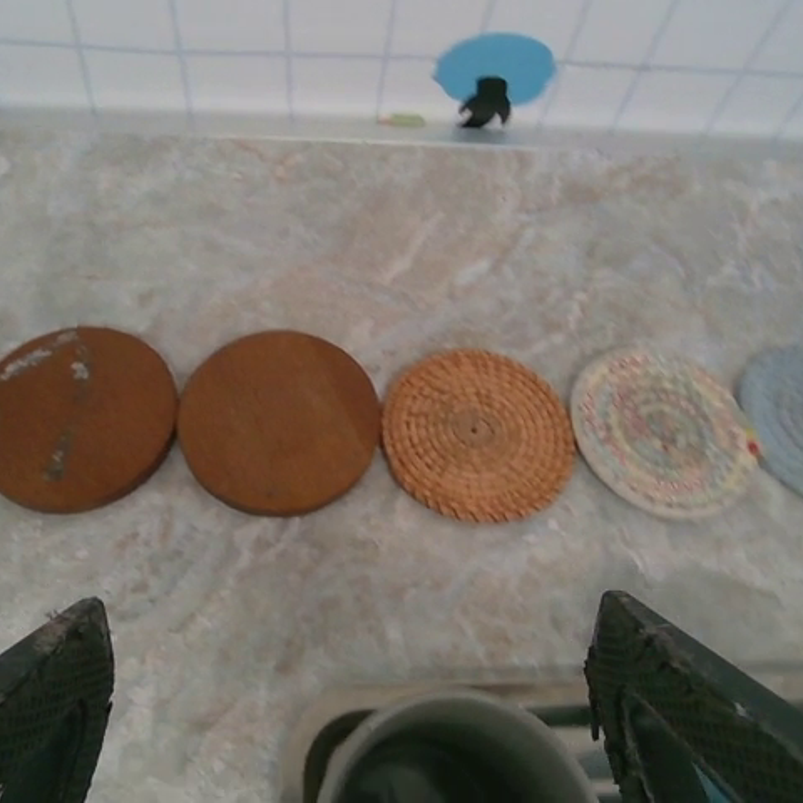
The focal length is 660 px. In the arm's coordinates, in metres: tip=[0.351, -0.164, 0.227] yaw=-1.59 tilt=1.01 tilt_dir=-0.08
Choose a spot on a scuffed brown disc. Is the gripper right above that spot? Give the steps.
Scuffed brown disc: at (71, 417)
Spot straight below the gripper: (310, 732)
Error right in the picture: about -0.129 m
Error up in the picture: about 0.150 m
Picture right, in the arm's axes = (cos(yaw), sin(yaw)) = (cos(-1.59), sin(-1.59)) = (-0.019, -1.000)
Picture up, in the arm's axes = (-sin(yaw), cos(yaw)) = (1.000, -0.019)
Move = error right * picture right + error up * picture up = -0.129 * (-0.019, -1.000) + 0.150 * (1.000, -0.019) = (0.152, 0.126) m
Goal = tip + move = (0.351, -0.164) + (0.152, 0.126) = (0.503, -0.038) m
Distance to move = sqrt(0.152^2 + 0.126^2) = 0.197 m
Lined up (within 0.02 m)? 0.197 >= 0.02, so no
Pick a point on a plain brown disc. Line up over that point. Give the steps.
Plain brown disc: at (280, 409)
Spot straight below the gripper: (310, 732)
Error right in the picture: about -0.019 m
Error up in the picture: about 0.157 m
Picture right, in the arm's axes = (cos(yaw), sin(yaw)) = (cos(-1.59), sin(-1.59)) = (-0.019, -1.000)
Picture up, in the arm's axes = (-sin(yaw), cos(yaw)) = (1.000, -0.019)
Move = error right * picture right + error up * picture up = -0.019 * (-0.019, -1.000) + 0.157 * (1.000, -0.019) = (0.157, 0.016) m
Goal = tip + move = (0.351, -0.164) + (0.157, 0.016) = (0.508, -0.148) m
Distance to move = sqrt(0.157^2 + 0.016^2) = 0.158 m
Lined up already (within 0.02 m)? 0.158 >= 0.02, so no
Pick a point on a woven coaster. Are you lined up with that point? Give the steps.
Woven coaster: at (663, 434)
Spot straight below the gripper: (310, 732)
Error right in the picture: about 0.194 m
Error up in the picture: about 0.149 m
Picture right, in the arm's axes = (cos(yaw), sin(yaw)) = (cos(-1.59), sin(-1.59)) = (-0.019, -1.000)
Picture up, in the arm's axes = (-sin(yaw), cos(yaw)) = (1.000, -0.019)
Move = error right * picture right + error up * picture up = 0.194 * (-0.019, -1.000) + 0.149 * (1.000, -0.019) = (0.145, -0.197) m
Goal = tip + move = (0.351, -0.164) + (0.145, -0.197) = (0.496, -0.361) m
Distance to move = sqrt(0.145^2 + (-0.197)^2) = 0.245 m
Lined up (within 0.02 m)? 0.245 >= 0.02, so no
